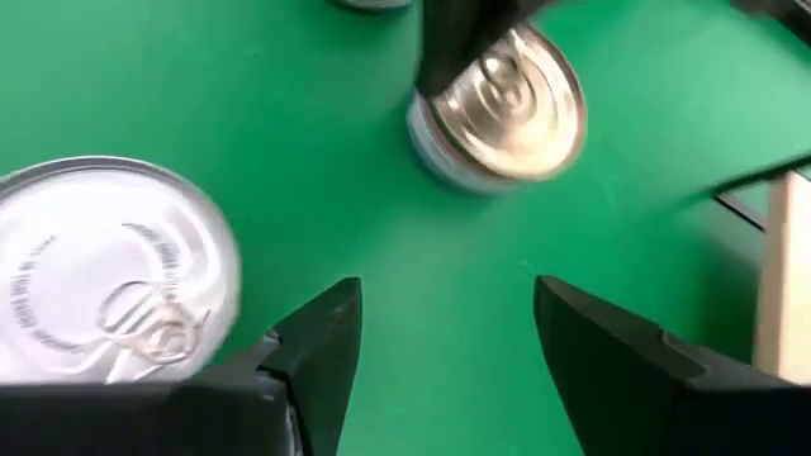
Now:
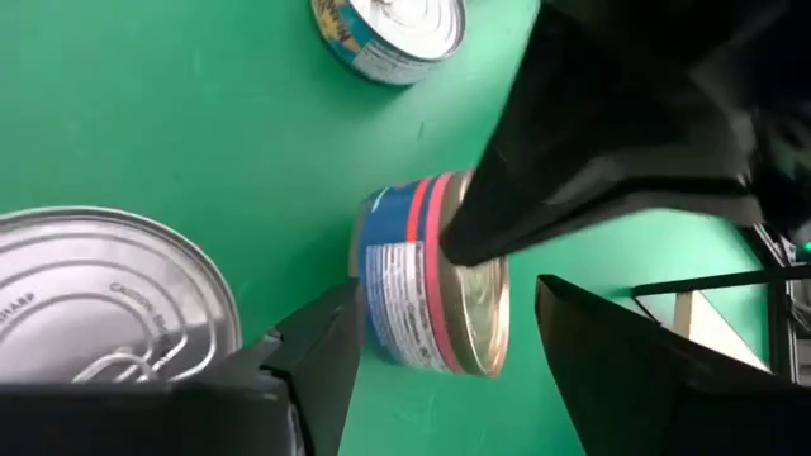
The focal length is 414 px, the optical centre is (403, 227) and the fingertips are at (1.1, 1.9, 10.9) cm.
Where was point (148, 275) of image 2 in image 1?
[155, 215]
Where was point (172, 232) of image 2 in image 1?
[178, 177]
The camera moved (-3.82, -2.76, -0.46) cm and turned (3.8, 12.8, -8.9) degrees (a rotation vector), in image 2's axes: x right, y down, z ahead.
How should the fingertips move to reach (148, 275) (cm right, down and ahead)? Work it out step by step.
In image 1: (155, 215)
Lens distortion: small
With the camera's turn undone = (155, 215) rotated by (-3.8, -12.8, 8.9) degrees = (12, 190)
Shift in x = 12 − 148 = -136 px
Pixels from centre = 12 − 403 = -391 px
Depth = (focal length × move right − pixels from centre × move ahead) / shift = (414 × (-3.82) − (-391) × (-0.46)) / (-136) = (-1581.48 − 179.86) / (-136) = -1761.34 / (-136) = 13.0 cm
Right of the camera = (x − centre x) × depth / focal length = (148 − 403) × 13.0 / 414 = -8.0 cm
Down from the camera = (y − centre y) × depth / focal length = (275 − 227) × 13.0 / 414 = 1.5 cm
From the fingertips = (right, down, depth) − fingertips = (-8.0, 1.5, 13.0) − (1.1, 1.9, 10.9) = (-9.1, -0.4, 2.1) cm
Between the fingers? no
